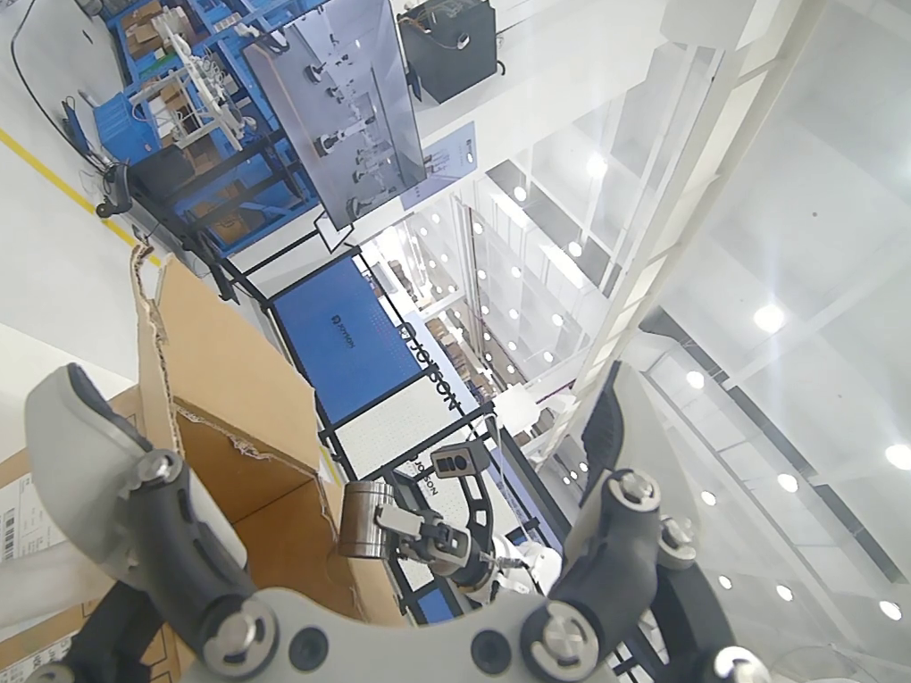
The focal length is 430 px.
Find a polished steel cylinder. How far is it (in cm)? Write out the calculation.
Location: (361, 538)
Endpoints: (366, 481), (366, 558)
Span in pixels = 558 - 481 = 77 px
Physical span: about 7.4 cm
Depth = focal length * physical span / span in pixels = 430 * 7.4 / 77 = 41.3 cm
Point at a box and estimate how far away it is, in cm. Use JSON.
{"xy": [218, 395], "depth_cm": 36.0}
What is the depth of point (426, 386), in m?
3.725
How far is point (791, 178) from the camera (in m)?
4.034
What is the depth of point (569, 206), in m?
5.783
